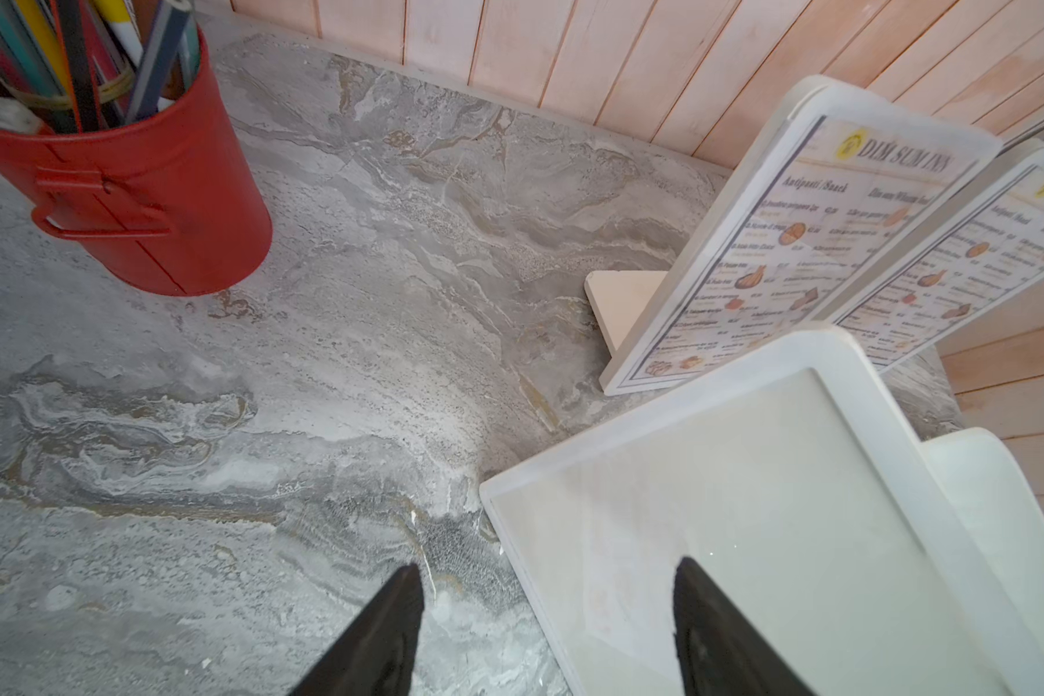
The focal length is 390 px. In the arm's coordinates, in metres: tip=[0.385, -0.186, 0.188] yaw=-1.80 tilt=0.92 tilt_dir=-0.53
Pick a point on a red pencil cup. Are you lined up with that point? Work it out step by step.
Red pencil cup: pixel (148, 192)
Spot straight below the gripper: (448, 548)
Gap right in the image ~ -0.155 m
Gap up in the image ~ 0.138 m
Image right, in the arm's axes = (cos(yaw), sin(yaw)) = (cos(-1.80), sin(-1.80)) = (-0.227, -0.974)
Image up, in the arm's axes = (-sin(yaw), cos(yaw)) = (0.974, -0.227)
Move = gap right * image right + gap up * image up = -0.155 * (-0.227, -0.974) + 0.138 * (0.974, -0.227) = (0.170, 0.120) m
Target = tip + move = (0.385, -0.186) + (0.170, 0.120) = (0.555, -0.066) m
Length of the move = sqrt(0.170**2 + 0.120**2) = 0.208 m
Lined up (within 0.02 m)? 0.208 >= 0.02, so no
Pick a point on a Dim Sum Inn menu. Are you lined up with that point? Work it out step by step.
Dim Sum Inn menu: pixel (860, 167)
Spot straight below the gripper: (448, 548)
Gap right in the image ~ 0.160 m
Gap up in the image ~ 0.166 m
Image right, in the arm's axes = (cos(yaw), sin(yaw)) = (cos(-1.80), sin(-1.80)) = (-0.227, -0.974)
Image up, in the arm's axes = (-sin(yaw), cos(yaw)) = (0.974, -0.227)
Move = gap right * image right + gap up * image up = 0.160 * (-0.227, -0.974) + 0.166 * (0.974, -0.227) = (0.125, -0.194) m
Target = tip + move = (0.385, -0.186) + (0.125, -0.194) = (0.510, -0.380) m
Length of the move = sqrt(0.125**2 + (-0.194)**2) = 0.231 m
Lined up (within 0.02 m)? 0.231 >= 0.02, so no
